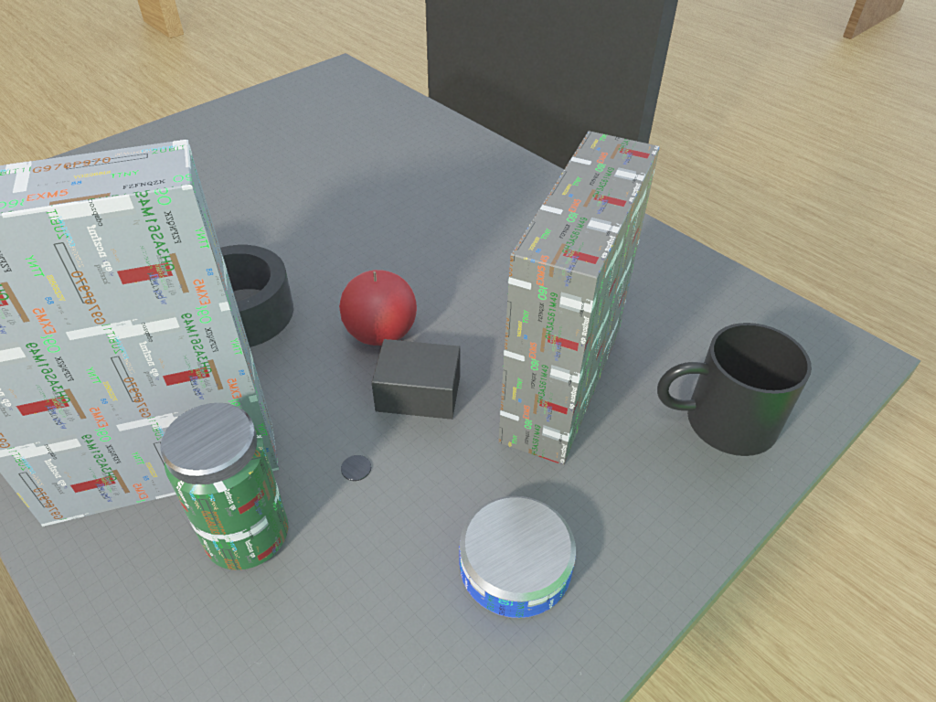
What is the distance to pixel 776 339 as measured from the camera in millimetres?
619

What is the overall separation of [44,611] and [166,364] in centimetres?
20.8

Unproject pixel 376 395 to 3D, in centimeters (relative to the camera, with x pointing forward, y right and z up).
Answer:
(63.8, -8.1, -3.9)

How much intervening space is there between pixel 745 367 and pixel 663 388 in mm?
96

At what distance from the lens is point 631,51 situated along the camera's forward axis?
142.7 centimetres

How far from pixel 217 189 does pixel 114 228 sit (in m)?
0.517

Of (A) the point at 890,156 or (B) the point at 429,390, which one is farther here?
(A) the point at 890,156

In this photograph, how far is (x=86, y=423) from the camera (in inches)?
20.09

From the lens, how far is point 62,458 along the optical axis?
1.728 feet

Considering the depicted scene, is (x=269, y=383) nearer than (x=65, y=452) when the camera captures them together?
No

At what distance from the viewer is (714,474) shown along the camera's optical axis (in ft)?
2.005

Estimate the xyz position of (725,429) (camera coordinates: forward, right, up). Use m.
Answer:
(0.609, 0.217, -0.066)

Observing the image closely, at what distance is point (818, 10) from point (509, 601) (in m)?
3.535

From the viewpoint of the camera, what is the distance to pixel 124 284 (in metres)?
0.442

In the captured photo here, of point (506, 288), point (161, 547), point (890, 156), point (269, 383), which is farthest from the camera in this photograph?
point (890, 156)

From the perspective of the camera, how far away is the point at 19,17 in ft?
10.089

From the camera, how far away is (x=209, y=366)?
50.8 cm
